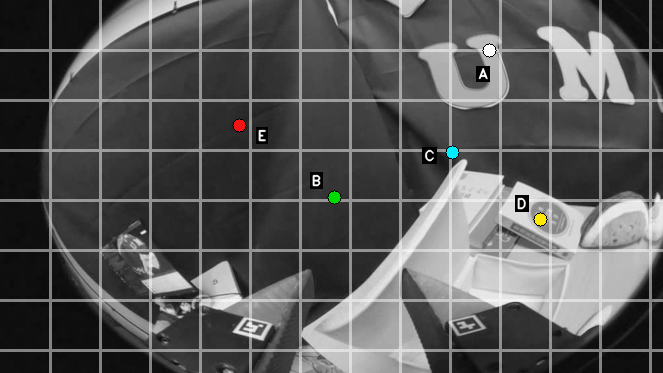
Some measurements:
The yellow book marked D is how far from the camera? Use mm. approx. 336 mm
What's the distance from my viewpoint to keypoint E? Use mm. approx. 668 mm
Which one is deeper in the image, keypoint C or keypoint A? keypoint C
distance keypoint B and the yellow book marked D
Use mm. approx. 739 mm
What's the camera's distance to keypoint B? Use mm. approx. 870 mm
